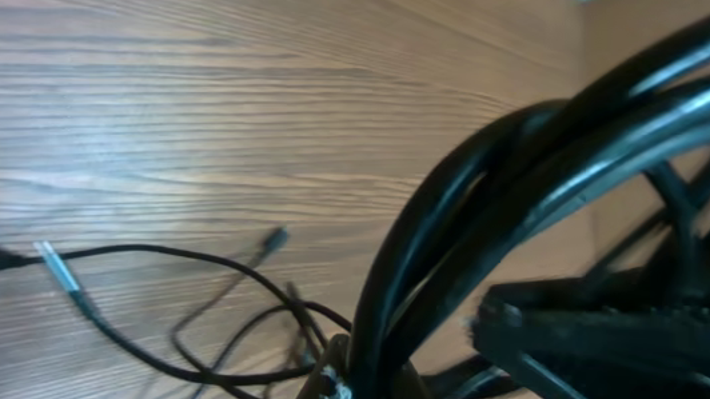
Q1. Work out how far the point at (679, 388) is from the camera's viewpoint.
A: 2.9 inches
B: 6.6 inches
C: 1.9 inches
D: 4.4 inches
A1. D

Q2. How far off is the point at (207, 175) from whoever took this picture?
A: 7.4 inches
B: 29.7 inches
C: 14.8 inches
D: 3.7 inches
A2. C

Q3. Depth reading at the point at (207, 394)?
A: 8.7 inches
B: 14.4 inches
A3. B

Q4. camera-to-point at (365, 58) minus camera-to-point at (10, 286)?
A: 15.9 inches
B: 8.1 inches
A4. B

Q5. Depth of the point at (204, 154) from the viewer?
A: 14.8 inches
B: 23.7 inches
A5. A

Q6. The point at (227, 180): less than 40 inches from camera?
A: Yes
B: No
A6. A

